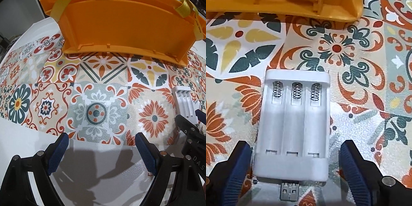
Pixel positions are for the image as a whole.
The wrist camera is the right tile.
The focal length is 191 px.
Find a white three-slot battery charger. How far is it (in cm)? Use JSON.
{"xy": [294, 124], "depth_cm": 12.9}
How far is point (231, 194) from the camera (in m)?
0.08
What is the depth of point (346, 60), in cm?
15.7
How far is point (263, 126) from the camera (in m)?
0.13
